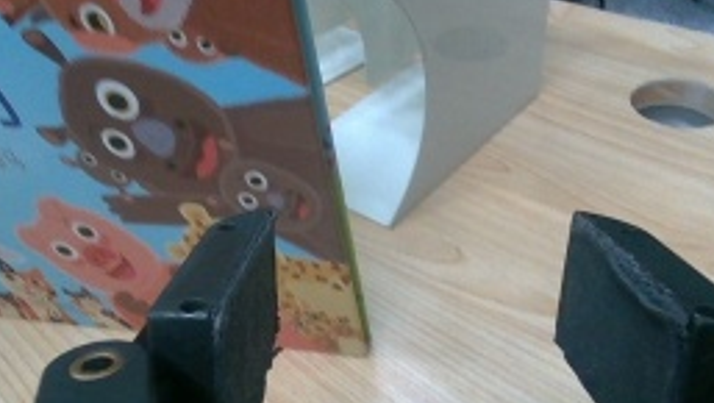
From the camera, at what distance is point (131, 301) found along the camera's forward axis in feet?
0.77

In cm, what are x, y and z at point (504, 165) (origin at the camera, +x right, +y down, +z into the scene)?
(7.4, -1.8, 30.4)

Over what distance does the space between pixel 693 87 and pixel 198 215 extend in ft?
0.95

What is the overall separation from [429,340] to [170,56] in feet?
0.46

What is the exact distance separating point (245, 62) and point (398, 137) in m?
0.19

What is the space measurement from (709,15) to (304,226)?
5.901ft

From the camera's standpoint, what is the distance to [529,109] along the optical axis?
338 millimetres

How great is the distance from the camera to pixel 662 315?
0.242 ft

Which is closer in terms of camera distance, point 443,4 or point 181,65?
point 181,65

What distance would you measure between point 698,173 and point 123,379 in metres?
0.29

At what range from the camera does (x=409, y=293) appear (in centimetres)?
24.8

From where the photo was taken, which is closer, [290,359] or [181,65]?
[181,65]

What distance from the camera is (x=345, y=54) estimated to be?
1.352 feet

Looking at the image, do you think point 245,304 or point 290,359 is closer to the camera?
point 245,304

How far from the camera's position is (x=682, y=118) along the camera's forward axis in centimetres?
33.8

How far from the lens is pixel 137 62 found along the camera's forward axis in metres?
0.16

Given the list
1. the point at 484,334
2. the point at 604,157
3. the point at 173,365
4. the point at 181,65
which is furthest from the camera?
the point at 604,157

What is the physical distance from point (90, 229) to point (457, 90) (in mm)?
164

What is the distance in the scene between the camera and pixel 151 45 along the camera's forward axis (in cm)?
15.5

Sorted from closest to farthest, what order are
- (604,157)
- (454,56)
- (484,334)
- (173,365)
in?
1. (173,365)
2. (484,334)
3. (454,56)
4. (604,157)

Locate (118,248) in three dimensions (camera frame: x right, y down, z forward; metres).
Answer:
(-0.085, 0.017, 0.215)

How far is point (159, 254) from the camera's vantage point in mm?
212

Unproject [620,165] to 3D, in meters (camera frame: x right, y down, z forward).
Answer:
(0.128, -0.017, 0.293)
